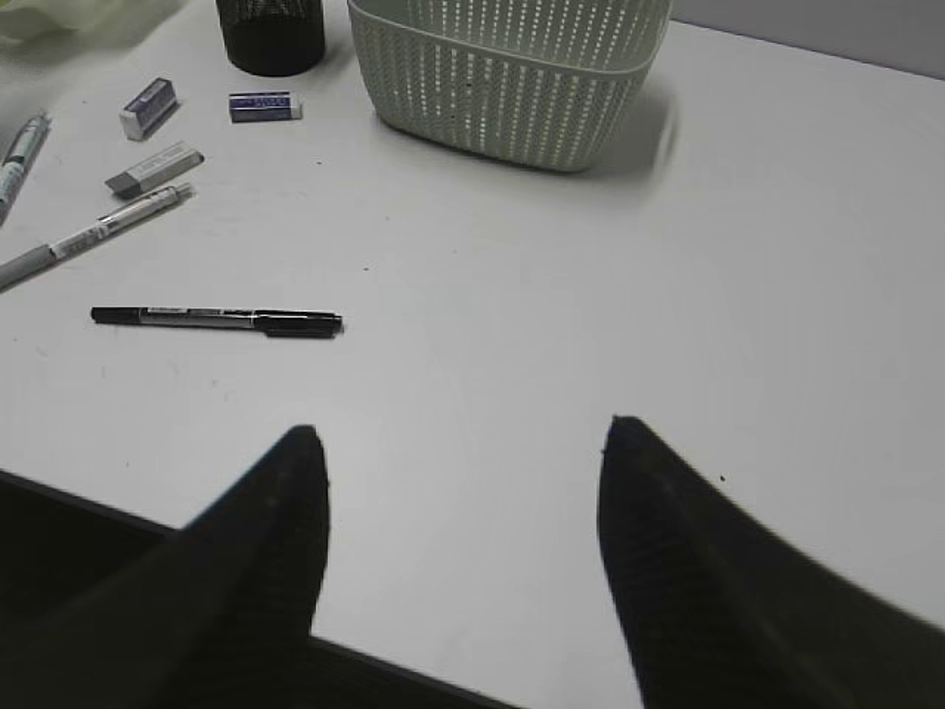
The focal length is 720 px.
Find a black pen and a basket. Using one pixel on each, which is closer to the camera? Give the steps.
Black pen: at (217, 316), depth ≈ 40.7 cm
Basket: at (504, 76), depth ≈ 45.1 cm
Compare the depths: 40.7 < 45.1
Closer to the camera: black pen
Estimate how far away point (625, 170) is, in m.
0.517
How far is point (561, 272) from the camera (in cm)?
45.3
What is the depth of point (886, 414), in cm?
40.4
